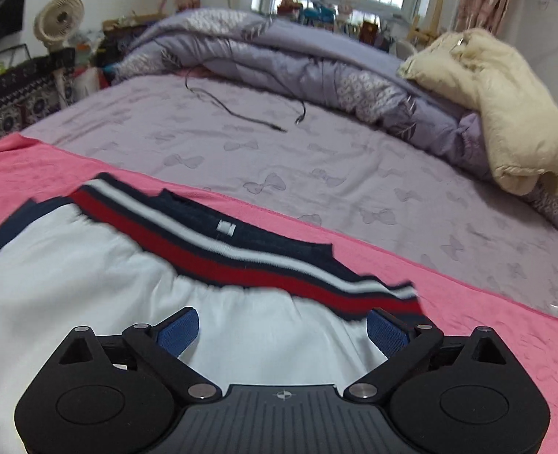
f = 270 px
| the rolled purple duvet at pixel x=297, y=55 distance from the lilac sheet at pixel x=315, y=147 | 13.5 in. |
| the cream padded coat at pixel x=498, y=102 observed depth | 16.6 in. |
| depth at the lilac sheet at pixel x=315, y=147 | 18.4 in. |
